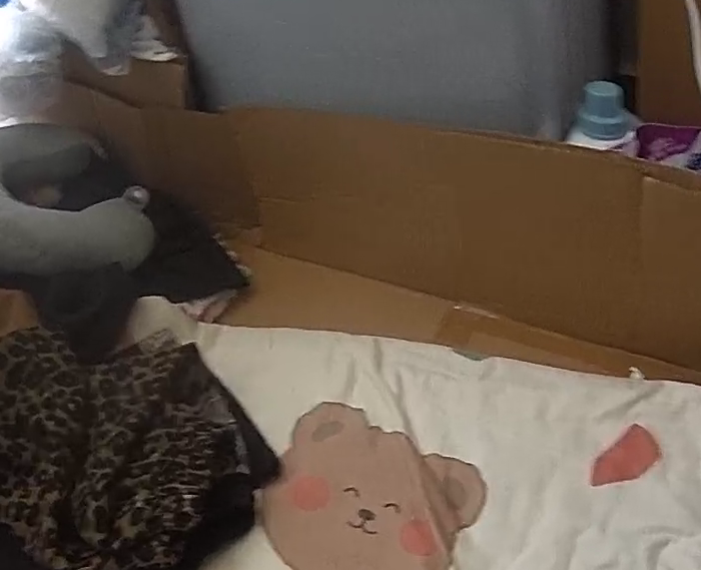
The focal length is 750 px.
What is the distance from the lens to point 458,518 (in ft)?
2.048

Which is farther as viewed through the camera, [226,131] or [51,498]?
[226,131]

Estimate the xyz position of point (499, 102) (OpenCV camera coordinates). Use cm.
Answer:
(14.4, -17.9, 70.0)

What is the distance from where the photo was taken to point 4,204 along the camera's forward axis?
81.7 cm

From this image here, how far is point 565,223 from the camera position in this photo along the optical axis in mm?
739

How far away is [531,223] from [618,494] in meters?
0.291

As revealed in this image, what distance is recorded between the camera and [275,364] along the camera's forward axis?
814mm

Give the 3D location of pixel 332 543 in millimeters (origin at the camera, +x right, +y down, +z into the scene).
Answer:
(-14, 223, 620)

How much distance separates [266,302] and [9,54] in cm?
44.9

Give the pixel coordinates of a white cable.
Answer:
(699,52)

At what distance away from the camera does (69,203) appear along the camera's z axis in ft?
3.009

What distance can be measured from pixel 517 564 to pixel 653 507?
13.7 cm

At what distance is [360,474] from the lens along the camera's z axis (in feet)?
2.211

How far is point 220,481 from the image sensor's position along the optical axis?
0.653 m

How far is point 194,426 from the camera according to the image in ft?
2.195

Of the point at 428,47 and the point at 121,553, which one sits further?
the point at 428,47

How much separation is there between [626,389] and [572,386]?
0.185ft

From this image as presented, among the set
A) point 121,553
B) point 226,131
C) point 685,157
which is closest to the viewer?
point 121,553
